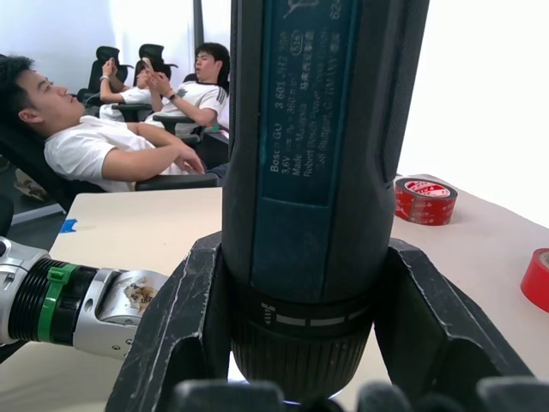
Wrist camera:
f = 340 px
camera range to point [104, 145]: 991 mm
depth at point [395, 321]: 71 mm
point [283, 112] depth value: 58 mm
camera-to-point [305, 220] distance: 61 mm
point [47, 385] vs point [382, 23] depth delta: 204 mm
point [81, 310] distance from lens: 235 mm
